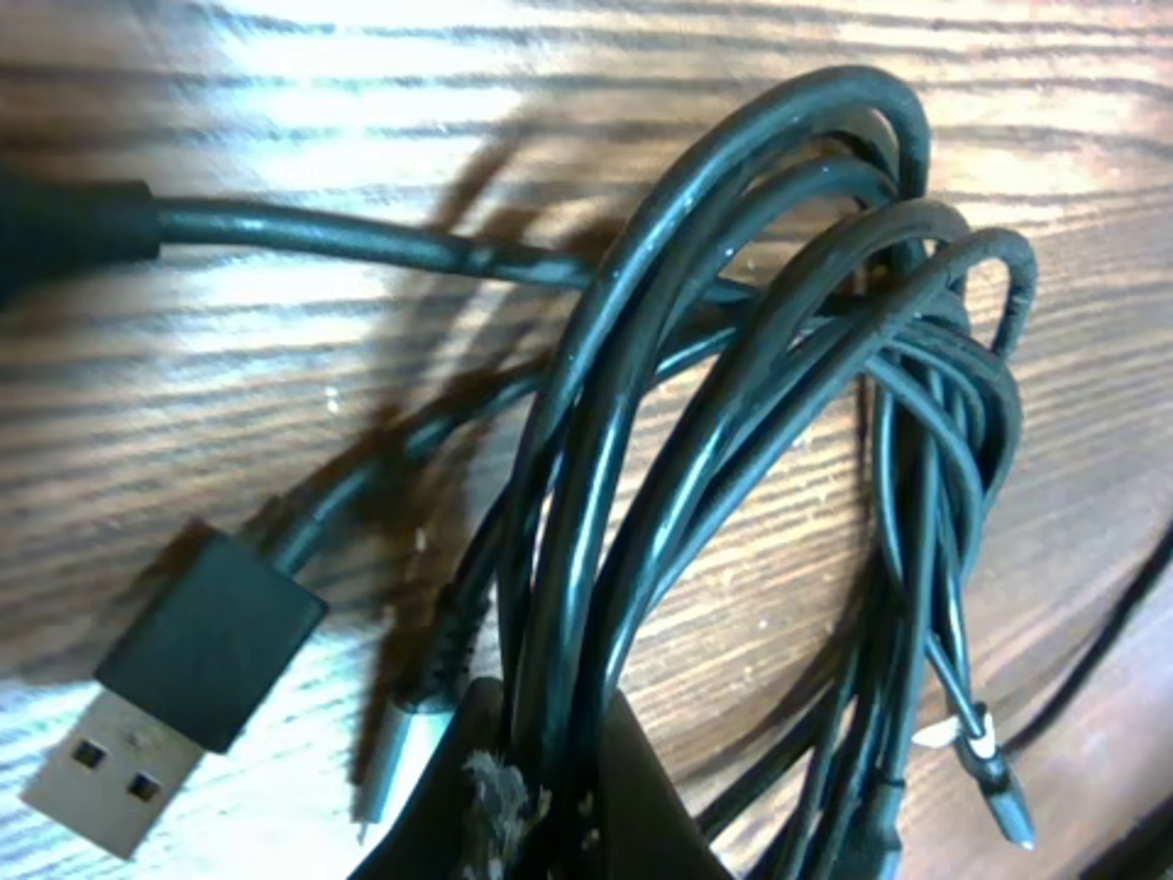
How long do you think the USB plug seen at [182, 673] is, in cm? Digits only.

3.3

